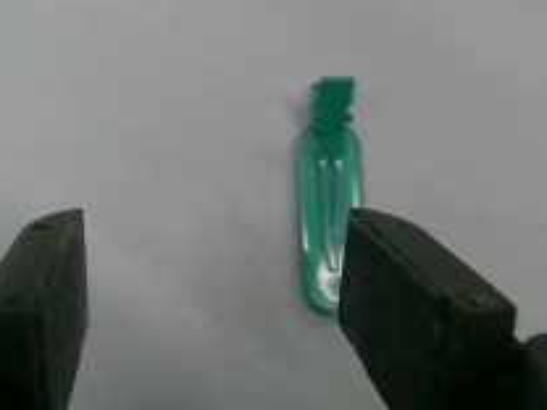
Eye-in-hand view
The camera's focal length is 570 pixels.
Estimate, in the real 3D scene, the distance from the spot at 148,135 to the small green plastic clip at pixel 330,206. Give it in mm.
I get 47 millimetres.
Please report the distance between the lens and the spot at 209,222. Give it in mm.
Looks like 136 millimetres.
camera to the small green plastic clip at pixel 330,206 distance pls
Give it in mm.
Roughly 137 millimetres.
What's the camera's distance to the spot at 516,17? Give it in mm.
156 millimetres or so.
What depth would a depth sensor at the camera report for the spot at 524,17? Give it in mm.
Roughly 156 millimetres from the viewpoint.
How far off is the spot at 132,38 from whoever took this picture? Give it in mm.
142 millimetres.
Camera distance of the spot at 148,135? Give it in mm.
Its depth is about 138 millimetres.
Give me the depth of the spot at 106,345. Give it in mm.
Its depth is about 127 millimetres.
